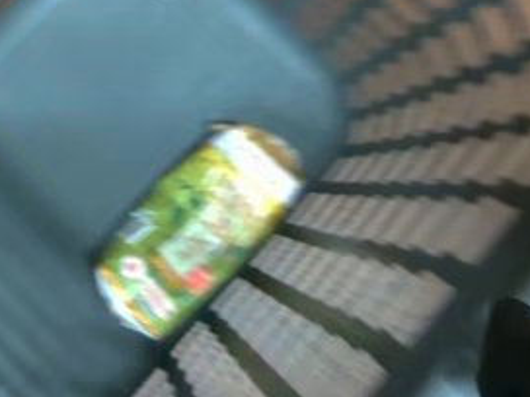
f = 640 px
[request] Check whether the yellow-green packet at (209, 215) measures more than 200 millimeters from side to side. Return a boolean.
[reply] False
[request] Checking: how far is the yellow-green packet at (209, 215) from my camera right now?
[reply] Roughly 401 millimeters
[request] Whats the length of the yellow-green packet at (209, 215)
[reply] Roughly 152 millimeters
